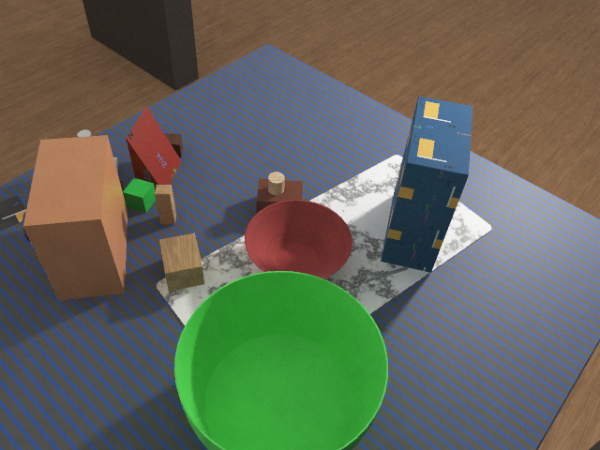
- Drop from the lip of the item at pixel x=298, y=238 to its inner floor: 1.7 inches
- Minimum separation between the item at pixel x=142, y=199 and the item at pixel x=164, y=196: 0.9 inches
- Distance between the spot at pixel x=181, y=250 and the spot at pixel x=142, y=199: 4.8 inches
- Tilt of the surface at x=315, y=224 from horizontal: 47 degrees
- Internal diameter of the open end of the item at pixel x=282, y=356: 8.0 inches
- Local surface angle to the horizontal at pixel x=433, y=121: 0 degrees
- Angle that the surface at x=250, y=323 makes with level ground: 71 degrees
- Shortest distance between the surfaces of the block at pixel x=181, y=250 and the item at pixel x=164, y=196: 2.2 inches
